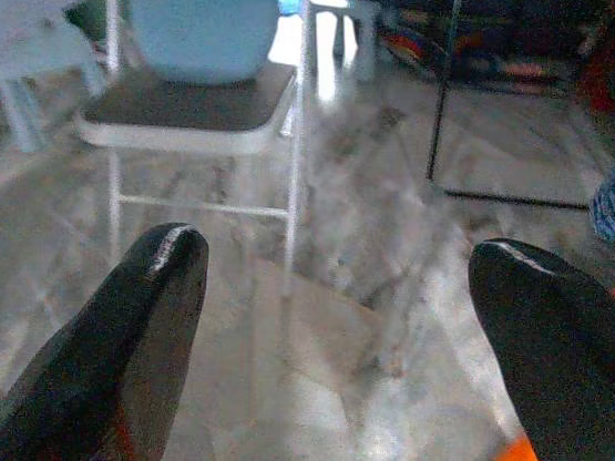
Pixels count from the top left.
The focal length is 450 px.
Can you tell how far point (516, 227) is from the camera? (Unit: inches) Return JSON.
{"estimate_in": 44.3}
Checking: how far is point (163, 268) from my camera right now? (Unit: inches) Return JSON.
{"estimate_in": 3.1}
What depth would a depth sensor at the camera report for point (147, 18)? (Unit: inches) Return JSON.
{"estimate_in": 32.5}
